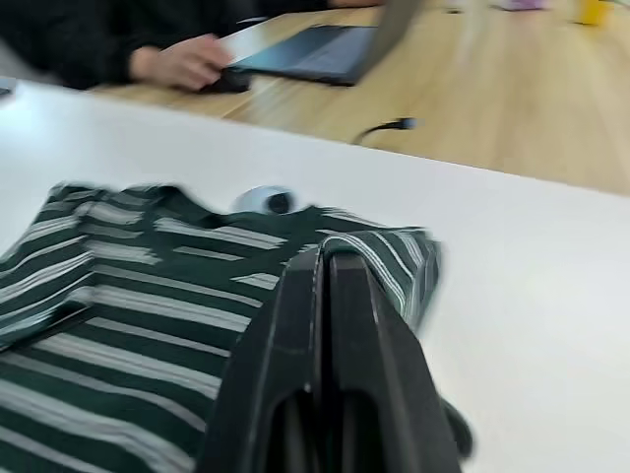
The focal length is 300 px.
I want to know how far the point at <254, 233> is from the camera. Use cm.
About 22.7 cm from the camera.
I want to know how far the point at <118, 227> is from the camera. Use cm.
About 23.5 cm from the camera.
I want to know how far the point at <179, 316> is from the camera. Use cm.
About 18.2 cm from the camera.
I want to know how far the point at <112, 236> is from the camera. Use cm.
About 22.9 cm from the camera.
